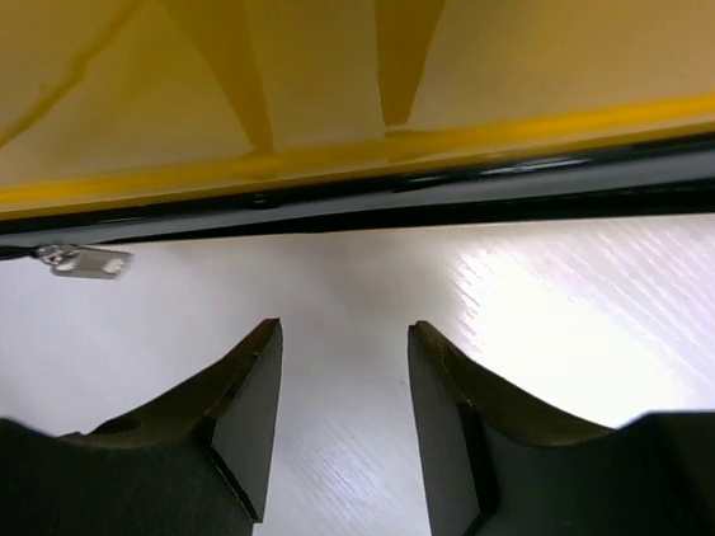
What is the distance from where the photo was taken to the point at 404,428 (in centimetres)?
23.6

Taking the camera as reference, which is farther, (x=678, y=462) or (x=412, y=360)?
(x=412, y=360)

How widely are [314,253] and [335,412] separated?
0.077 m

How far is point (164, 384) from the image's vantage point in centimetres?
25.4

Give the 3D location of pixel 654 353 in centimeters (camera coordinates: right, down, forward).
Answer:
(13.2, 3.8, 22.1)

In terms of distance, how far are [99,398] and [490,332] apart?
0.202 metres

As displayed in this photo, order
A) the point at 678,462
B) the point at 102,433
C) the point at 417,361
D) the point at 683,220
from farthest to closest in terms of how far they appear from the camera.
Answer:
1. the point at 683,220
2. the point at 417,361
3. the point at 102,433
4. the point at 678,462

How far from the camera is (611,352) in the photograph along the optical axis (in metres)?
0.224

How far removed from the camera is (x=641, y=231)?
224mm

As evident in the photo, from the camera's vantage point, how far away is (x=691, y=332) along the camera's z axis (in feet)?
0.721

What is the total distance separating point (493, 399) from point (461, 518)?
20 mm

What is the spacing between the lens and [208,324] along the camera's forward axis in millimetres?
252

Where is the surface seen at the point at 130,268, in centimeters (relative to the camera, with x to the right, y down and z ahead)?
(-11.9, 0.0, 25.9)

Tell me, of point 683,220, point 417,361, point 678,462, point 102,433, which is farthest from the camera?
point 683,220

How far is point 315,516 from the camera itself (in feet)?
0.790

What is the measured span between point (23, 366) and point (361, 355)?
7.28 inches

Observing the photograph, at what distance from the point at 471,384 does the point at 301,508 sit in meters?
0.181

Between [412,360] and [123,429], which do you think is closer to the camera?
[123,429]

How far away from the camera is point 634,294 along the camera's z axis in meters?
0.224

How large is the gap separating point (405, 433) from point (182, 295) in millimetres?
131

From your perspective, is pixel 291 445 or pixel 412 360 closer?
pixel 412 360

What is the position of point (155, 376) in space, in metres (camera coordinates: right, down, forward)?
(-0.104, 0.056, 0.255)

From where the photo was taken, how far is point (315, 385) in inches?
9.57
